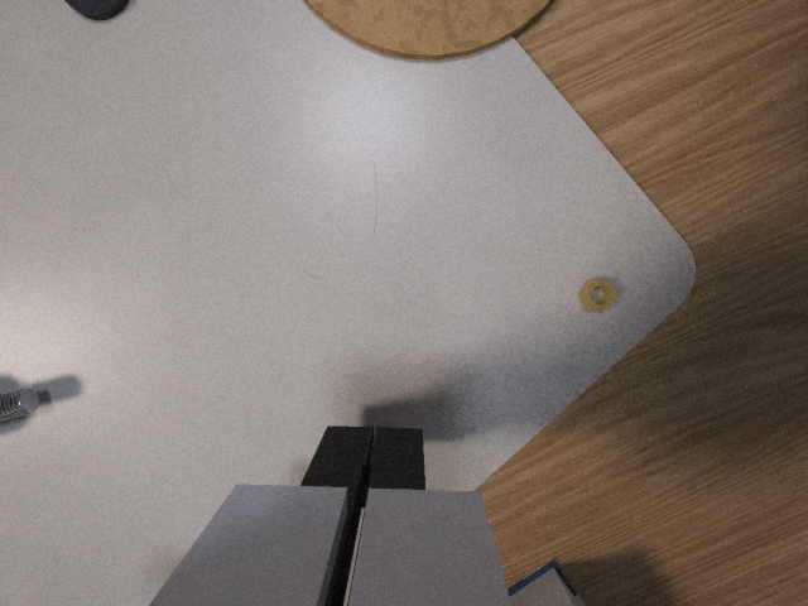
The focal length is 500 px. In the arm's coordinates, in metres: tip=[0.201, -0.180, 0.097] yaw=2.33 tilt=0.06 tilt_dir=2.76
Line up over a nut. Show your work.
Nut: pixel (606, 298)
Where the gripper would land: (375, 431)
Error right in the picture ~ 0.074 m
Error up in the picture ~ 0.047 m
Picture right, in the arm's axes = (cos(yaw), sin(yaw)) = (cos(2.33), sin(2.33)) = (-0.688, 0.725)
Picture up, in the arm's axes = (-sin(yaw), cos(yaw)) = (-0.725, -0.688)
Move = error right * picture right + error up * picture up = 0.074 * (-0.688, 0.725) + 0.047 * (-0.725, -0.688) = (-0.085, 0.021) m
Goal = tip + move = (0.201, -0.180) + (-0.085, 0.021) = (0.116, -0.159) m
Distance to move = sqrt((-0.085)**2 + 0.021**2) = 0.088 m
Already lined up (within 0.02 m)? 0.088 >= 0.02, so no
